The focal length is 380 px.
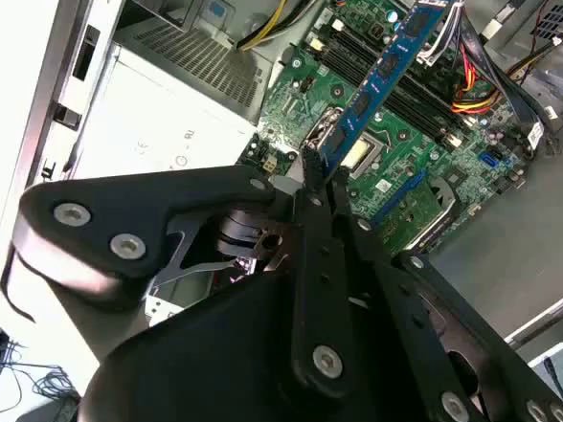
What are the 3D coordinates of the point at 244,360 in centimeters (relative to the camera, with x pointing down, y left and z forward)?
(2.6, 0.6, 6.5)

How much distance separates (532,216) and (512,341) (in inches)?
4.71

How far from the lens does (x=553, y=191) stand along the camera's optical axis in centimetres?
32.2

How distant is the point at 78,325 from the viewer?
0.216ft

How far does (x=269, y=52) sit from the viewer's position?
0.324 m

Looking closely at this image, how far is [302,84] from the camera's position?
1.065ft

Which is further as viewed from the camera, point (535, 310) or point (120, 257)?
point (535, 310)

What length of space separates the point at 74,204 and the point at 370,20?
0.950ft

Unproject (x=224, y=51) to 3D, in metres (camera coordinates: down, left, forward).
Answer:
(-0.118, 0.042, 0.278)

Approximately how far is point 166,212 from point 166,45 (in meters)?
0.170

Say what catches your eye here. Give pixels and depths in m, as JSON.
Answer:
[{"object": "ram", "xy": [387, 68], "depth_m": 0.147}, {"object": "green motherboard", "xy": [416, 160], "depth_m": 0.361}]

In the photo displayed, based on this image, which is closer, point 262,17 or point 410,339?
point 410,339

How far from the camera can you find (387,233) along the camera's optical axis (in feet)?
1.194

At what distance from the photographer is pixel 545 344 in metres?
0.263

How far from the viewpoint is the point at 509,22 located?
0.971ft

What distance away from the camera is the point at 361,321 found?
8.8 centimetres

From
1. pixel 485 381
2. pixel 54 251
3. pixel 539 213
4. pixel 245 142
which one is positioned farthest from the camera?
pixel 539 213

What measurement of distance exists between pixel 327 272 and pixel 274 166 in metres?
0.287
